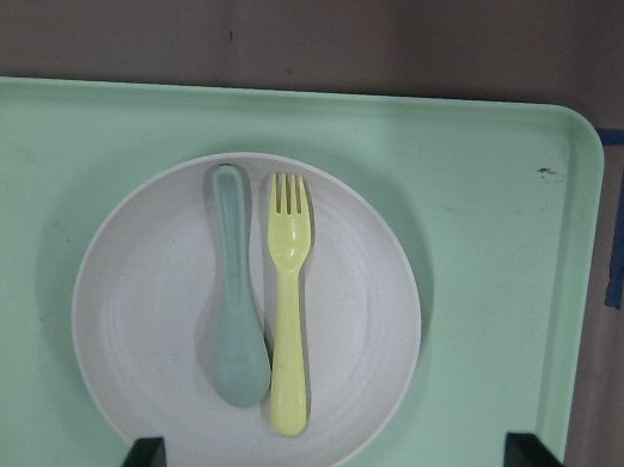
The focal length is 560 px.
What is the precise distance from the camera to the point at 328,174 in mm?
313

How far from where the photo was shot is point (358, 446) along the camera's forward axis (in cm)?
33.6

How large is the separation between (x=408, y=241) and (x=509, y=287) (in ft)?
0.23

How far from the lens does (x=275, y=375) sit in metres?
0.34

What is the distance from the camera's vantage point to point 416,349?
323mm

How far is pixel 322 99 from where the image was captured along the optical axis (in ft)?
1.07

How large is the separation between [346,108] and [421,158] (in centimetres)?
5.4

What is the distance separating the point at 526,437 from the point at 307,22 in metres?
0.26

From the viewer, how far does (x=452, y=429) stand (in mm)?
358

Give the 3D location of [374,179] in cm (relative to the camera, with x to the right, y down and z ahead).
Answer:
(3.7, -3.2, 33.5)

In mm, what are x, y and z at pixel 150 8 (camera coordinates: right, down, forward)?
(-92, -128, 317)

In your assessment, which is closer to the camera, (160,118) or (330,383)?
(160,118)

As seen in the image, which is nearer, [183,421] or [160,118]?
[160,118]

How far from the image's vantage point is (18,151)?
0.32 m

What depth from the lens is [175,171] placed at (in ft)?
0.99

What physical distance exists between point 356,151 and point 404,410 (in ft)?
0.55

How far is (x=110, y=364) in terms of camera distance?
13.00 inches

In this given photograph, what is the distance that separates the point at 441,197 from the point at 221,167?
0.13m

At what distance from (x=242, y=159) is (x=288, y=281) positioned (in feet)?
0.25

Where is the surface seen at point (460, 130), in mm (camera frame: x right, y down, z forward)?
(88, -61, 334)
